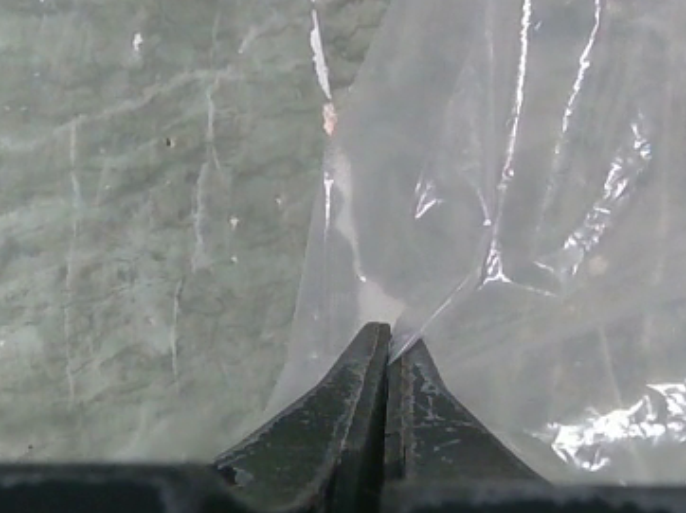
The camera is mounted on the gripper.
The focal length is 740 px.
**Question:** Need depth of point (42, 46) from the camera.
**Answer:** 182 mm.

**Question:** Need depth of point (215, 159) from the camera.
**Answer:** 193 mm.

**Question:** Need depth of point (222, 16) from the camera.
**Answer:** 200 mm.

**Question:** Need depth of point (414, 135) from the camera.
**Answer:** 209 mm.

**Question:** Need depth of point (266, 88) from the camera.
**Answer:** 201 mm.

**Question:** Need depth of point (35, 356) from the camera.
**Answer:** 172 mm.

